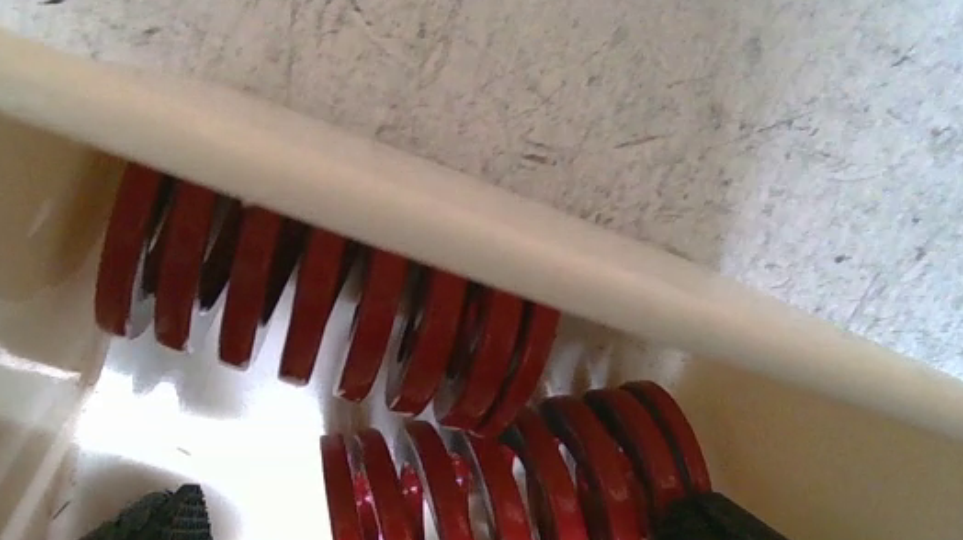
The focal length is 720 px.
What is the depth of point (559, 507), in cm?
9.4
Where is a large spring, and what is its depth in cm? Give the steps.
Location: (195, 259)
Opposite edges: (106, 242), (533, 389)
Span in pixels = √((533 − 106)² + (389 − 242)²) = 452 px
Physical span ≈ 5.5 cm
Distance from the camera = focal length × physical span / span in pixels = 720 × 5.5 / 452 = 8.8 cm
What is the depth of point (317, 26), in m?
0.100
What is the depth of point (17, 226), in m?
0.103
